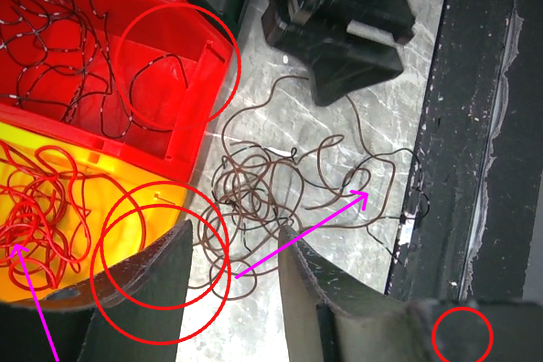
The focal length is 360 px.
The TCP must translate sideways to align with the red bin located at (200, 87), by 3.4 centimeters to the left.
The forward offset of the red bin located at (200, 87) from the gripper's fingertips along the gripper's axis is 15.6 centimeters.
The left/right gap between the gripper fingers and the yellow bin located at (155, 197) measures 6.5 centimeters to the left.
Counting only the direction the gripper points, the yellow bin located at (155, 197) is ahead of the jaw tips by 8.2 centimeters.
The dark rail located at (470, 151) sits 27.8 centimeters from the gripper's fingertips.
